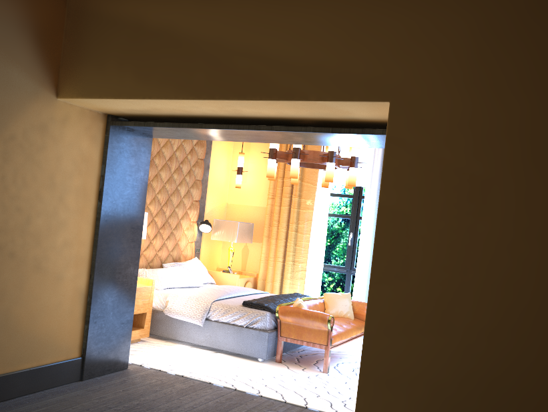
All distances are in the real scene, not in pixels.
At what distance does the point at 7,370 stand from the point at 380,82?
320cm

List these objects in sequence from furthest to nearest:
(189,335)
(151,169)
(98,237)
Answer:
(151,169) → (189,335) → (98,237)

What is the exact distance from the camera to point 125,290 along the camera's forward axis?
17.0 feet

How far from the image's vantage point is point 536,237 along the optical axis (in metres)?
2.96

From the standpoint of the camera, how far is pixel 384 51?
11.0 ft

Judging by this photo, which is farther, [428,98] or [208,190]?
[208,190]

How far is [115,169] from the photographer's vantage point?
16.3 feet

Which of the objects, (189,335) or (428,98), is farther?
(189,335)

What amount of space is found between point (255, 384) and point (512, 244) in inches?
118

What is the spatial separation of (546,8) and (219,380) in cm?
386

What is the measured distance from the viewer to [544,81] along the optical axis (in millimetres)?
2997

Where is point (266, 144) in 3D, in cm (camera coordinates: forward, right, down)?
(900, -11, -92)

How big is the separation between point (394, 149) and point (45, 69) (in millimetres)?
2580

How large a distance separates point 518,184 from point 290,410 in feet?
8.60

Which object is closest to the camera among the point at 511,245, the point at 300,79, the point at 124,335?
the point at 511,245

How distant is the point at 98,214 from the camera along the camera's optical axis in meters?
4.83

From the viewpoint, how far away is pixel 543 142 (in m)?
2.98

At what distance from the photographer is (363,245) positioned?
8170 millimetres

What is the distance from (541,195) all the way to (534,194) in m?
0.03

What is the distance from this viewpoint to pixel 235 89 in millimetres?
3738

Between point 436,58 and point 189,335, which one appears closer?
point 436,58

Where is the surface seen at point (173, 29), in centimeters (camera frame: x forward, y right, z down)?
(397, -67, -117)

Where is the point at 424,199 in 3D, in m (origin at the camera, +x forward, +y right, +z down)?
(3.20, 0.81, -0.03)
